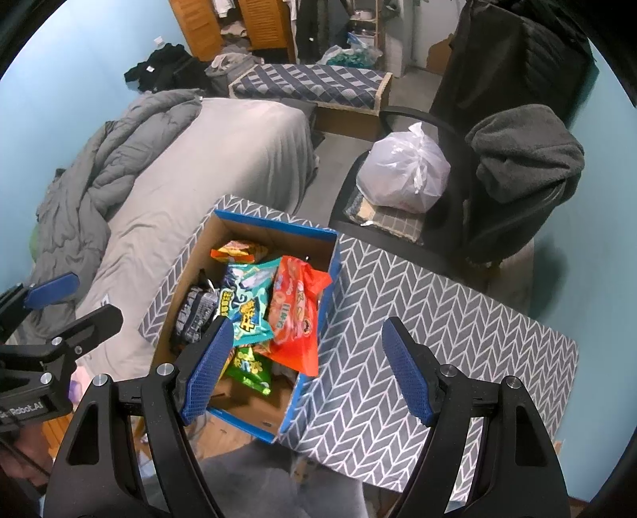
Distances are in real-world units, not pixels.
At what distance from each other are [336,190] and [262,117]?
582mm

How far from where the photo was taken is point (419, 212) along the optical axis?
656 mm

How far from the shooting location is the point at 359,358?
0.371m

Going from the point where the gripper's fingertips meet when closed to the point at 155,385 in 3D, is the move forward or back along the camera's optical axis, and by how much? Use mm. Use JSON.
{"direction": "back", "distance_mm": 64}

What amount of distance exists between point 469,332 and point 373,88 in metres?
1.421

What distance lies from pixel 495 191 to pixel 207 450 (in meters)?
1.503

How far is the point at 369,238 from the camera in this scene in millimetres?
513

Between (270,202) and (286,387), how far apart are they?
36.43 inches

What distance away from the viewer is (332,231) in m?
0.345

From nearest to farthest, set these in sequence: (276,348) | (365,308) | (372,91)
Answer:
1. (276,348)
2. (365,308)
3. (372,91)

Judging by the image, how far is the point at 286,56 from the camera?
5.559 ft

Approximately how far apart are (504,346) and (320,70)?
1842 mm

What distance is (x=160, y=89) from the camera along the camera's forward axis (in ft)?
4.039

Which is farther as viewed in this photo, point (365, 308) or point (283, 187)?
point (283, 187)

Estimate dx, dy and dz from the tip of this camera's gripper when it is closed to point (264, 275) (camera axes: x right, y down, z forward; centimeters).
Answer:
(-6.6, -1.1, 23.3)

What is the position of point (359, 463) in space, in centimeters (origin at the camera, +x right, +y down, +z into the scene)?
(8.4, 33.8, 29.3)

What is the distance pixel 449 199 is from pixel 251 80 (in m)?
1.636

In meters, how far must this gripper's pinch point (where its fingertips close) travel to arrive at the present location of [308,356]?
0.157

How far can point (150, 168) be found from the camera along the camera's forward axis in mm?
1063

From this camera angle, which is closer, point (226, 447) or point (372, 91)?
point (226, 447)

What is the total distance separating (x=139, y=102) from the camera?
0.976 meters

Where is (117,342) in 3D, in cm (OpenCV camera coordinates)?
(-74.7, 32.8, 70.5)

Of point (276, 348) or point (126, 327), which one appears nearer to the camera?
point (276, 348)

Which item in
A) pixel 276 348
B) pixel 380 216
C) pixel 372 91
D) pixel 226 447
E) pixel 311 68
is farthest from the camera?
pixel 311 68

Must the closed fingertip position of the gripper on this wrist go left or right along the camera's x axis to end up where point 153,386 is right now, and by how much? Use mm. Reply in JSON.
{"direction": "left", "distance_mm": 55}

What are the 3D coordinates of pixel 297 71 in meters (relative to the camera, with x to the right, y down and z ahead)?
(-0.078, -1.364, 1.423)

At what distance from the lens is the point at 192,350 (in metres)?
0.087
